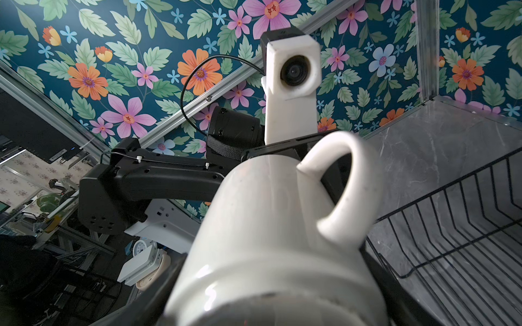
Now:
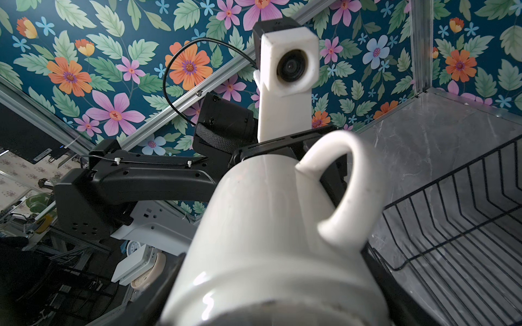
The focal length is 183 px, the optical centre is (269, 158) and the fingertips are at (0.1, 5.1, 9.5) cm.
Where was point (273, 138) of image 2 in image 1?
[279, 141]
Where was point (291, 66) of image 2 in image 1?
[294, 71]
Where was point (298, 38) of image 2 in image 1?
[300, 45]
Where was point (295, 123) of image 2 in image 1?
[300, 126]
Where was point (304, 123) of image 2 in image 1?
[308, 126]
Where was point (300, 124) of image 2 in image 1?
[304, 127]
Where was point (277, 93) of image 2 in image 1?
[281, 97]
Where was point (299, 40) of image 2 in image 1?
[301, 46]
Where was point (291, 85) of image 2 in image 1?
[295, 89]
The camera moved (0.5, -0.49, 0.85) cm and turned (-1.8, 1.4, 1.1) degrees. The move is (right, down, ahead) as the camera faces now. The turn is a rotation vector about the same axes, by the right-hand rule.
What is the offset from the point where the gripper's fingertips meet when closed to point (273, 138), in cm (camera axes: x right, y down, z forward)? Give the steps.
Match in image 1: (279, 141)
Lens distortion: small
With the camera's turn undone = (279, 141) rotated by (1.8, -1.4, -1.1) degrees = (274, 135)
Shift in y = 135 − 138 = -3 px, too small to triangulate
Estimated depth ≈ 15.4 cm
Right of the camera = (x − centre x) × depth / focal length = (273 − 269) × 15.4 / 183 = 0.3 cm
Down from the camera = (y − centre y) × depth / focal length = (138 − 158) × 15.4 / 183 = -1.7 cm
Offset = (right, down, depth) − fingertips = (0.3, -1.7, 15.4) − (0.1, 5.1, 9.5) = (0.2, -6.8, 5.9) cm
Between the fingers? no
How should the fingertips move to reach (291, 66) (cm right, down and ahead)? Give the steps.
Match in image 1: (294, 71)
Lens distortion: small
With the camera's turn undone = (294, 71) rotated by (1.8, -1.4, -1.1) degrees = (288, 64)
Shift in x = 288 − 291 = -3 px, too small to triangulate
Estimated depth ≈ 12.1 cm
Right of the camera ≈ 1.4 cm
Down from the camera ≈ -5.7 cm
Offset = (right, down, depth) − fingertips = (1.4, -5.7, 12.1) − (0.1, 5.1, 9.5) = (1.3, -10.8, 2.6) cm
Between the fingers? no
